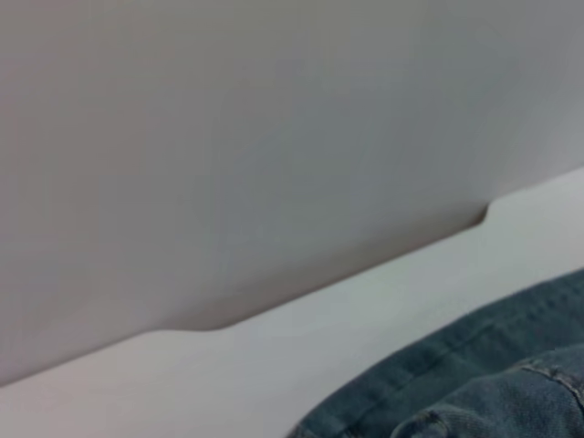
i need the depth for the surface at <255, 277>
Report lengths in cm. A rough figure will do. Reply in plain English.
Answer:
The surface at <255, 277> sits about 45 cm away.
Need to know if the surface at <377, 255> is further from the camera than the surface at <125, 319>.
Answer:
Yes.
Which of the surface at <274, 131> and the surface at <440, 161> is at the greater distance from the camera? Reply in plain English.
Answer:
The surface at <440, 161> is further away.
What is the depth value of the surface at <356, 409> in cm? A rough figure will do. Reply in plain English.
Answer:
Roughly 38 cm.
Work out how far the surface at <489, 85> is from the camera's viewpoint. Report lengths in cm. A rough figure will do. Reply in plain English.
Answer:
Close to 48 cm.
